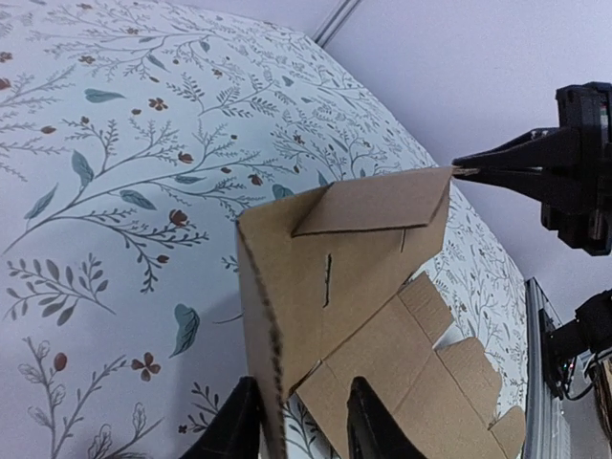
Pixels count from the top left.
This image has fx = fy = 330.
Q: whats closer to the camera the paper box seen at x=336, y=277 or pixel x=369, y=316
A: The paper box seen at x=336, y=277.
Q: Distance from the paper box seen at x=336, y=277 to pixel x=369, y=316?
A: 64mm.
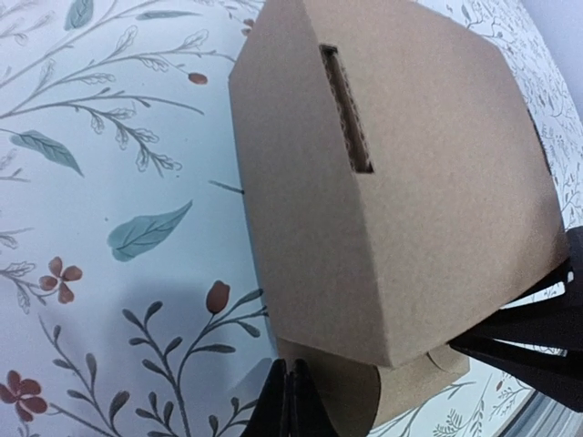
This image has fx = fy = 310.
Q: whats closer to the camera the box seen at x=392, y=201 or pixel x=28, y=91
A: The box seen at x=392, y=201.
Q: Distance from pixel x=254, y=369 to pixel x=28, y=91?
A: 137mm.
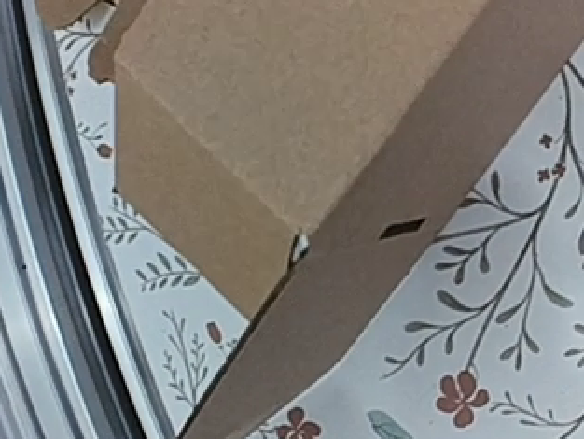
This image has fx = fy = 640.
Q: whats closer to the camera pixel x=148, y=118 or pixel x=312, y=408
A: Pixel x=148, y=118.
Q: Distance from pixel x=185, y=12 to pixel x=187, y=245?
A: 51mm.
